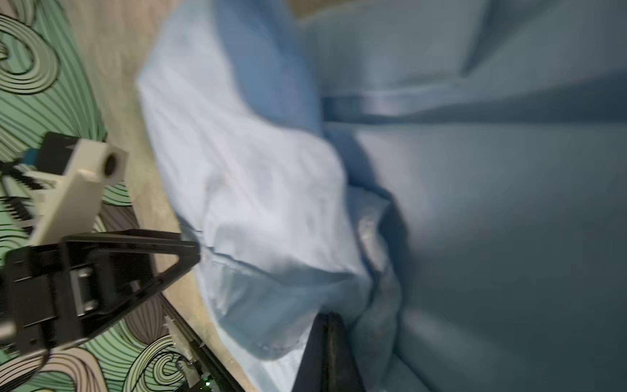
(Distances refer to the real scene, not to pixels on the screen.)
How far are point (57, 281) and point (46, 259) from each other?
0.064 ft

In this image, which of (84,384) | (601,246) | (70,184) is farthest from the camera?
(84,384)

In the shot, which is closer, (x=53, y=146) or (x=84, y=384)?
(x=53, y=146)

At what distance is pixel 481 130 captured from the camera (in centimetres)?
5.2

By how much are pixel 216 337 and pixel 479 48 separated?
41.6cm

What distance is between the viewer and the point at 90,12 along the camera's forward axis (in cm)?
31.8

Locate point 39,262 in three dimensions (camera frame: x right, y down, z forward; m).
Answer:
(-0.178, 0.040, 0.170)

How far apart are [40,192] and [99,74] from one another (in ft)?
0.96

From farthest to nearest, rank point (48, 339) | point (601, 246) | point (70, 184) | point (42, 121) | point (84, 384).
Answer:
point (84, 384) → point (42, 121) → point (70, 184) → point (48, 339) → point (601, 246)

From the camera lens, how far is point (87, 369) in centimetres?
55.8

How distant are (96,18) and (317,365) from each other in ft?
1.41

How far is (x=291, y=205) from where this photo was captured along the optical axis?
7.4cm

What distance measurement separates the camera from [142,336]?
62.2 cm

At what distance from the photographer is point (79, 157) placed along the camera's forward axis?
200 mm

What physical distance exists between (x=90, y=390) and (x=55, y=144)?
24.93 inches

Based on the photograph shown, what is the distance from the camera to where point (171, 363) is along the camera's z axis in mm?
680

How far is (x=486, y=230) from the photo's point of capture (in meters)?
0.06

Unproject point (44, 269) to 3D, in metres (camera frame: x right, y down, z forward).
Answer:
(-0.175, 0.045, 0.171)

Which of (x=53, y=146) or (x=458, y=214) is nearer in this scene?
(x=458, y=214)

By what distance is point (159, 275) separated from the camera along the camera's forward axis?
0.19 metres

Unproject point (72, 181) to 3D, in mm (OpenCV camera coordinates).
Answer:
(-185, -10, 197)

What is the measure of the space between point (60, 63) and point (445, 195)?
685 mm
